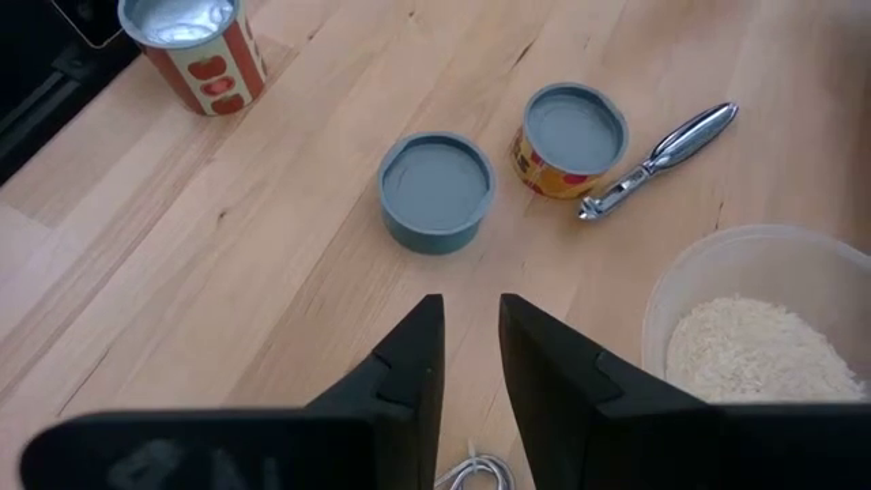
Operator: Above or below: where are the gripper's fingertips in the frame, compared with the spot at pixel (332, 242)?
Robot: below
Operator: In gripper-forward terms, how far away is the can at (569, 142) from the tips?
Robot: 17.0cm
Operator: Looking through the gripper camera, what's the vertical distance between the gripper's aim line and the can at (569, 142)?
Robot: up by 2.1cm
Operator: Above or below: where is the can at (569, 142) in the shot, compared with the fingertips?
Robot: above
